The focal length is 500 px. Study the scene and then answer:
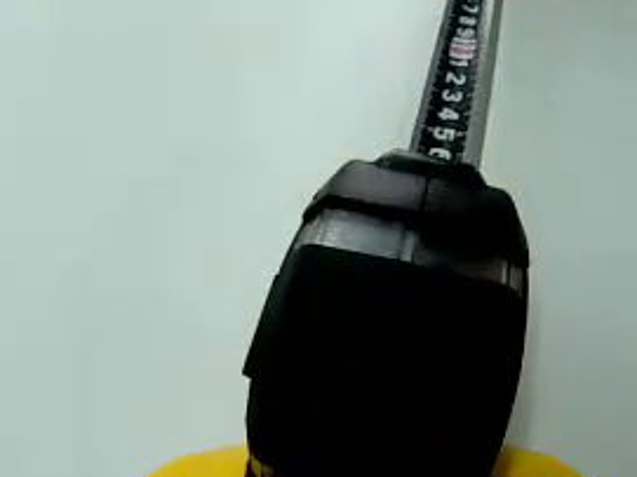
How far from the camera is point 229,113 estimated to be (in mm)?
211

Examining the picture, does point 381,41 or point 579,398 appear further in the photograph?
point 381,41

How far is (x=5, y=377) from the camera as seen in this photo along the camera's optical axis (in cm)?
16.3

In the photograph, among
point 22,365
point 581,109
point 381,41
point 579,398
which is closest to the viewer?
point 579,398

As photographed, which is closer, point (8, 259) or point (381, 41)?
point (8, 259)

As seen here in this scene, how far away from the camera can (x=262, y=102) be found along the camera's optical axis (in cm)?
21.2

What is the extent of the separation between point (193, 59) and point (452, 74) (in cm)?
12.4

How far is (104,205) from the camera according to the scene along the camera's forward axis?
19.5 centimetres

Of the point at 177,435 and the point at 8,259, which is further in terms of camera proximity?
the point at 8,259

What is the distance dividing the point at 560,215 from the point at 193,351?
0.14 metres

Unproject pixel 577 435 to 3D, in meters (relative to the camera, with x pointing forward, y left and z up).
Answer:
(0.136, -0.081, -0.065)

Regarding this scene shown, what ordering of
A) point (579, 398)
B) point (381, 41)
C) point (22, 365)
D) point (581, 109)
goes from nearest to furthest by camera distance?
point (579, 398) → point (22, 365) → point (581, 109) → point (381, 41)

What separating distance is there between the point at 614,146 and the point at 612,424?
119mm

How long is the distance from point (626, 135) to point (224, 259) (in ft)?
0.59

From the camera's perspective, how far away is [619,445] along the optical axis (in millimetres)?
132

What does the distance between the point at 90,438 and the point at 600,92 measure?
25.8 cm

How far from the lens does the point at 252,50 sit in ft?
0.75

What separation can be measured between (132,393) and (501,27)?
234mm

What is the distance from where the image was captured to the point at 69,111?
22.3 centimetres

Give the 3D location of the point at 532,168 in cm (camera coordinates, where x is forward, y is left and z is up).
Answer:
(18.4, -8.5, 2.8)

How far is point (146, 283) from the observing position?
0.18m

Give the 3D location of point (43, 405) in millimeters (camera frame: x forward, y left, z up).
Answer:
(157, 103, -62)

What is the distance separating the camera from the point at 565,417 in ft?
0.46
